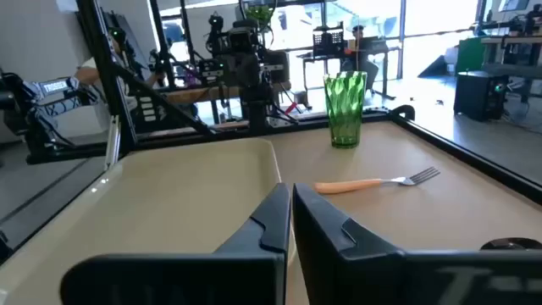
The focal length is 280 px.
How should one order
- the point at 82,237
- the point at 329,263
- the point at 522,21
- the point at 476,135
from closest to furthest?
1. the point at 329,263
2. the point at 82,237
3. the point at 476,135
4. the point at 522,21

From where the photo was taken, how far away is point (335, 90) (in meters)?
0.614

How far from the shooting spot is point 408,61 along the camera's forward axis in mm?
4736

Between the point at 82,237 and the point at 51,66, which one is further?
the point at 51,66

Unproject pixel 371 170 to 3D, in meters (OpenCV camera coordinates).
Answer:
(0.194, 0.034, 0.529)

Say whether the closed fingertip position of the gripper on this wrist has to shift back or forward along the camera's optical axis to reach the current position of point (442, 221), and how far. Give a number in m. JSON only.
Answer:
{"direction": "forward", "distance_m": 0.249}

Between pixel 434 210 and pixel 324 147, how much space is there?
0.309 meters

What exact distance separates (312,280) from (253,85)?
673 mm

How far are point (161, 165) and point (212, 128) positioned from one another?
0.242 meters

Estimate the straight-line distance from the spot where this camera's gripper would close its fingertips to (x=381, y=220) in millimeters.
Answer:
312

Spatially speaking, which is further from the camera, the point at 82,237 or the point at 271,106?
the point at 271,106

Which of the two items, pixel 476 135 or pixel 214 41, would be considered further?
pixel 476 135

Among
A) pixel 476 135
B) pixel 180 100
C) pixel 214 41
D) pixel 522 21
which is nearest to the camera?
pixel 214 41

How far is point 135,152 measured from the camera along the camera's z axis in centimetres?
78.4

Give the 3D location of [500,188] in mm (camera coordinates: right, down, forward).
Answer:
(353, 54, 418)

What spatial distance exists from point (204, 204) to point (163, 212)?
6.7cm

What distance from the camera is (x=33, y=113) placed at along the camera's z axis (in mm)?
834

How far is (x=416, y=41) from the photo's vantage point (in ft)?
15.109

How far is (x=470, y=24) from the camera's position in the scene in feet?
14.880

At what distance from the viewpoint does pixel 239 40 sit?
1.850 ft

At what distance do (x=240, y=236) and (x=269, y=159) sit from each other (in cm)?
51.8

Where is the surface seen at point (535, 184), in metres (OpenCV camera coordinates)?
(0.391, 0.046, 0.401)

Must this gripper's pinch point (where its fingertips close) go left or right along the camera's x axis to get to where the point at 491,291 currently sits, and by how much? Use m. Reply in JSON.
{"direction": "right", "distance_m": 0.019}

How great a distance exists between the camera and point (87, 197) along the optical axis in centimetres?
50.8

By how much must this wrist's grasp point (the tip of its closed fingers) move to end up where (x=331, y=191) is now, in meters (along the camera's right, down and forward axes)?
(0.093, 0.047, 0.358)

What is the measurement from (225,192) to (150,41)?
12.673ft

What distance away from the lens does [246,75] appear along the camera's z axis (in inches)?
26.32
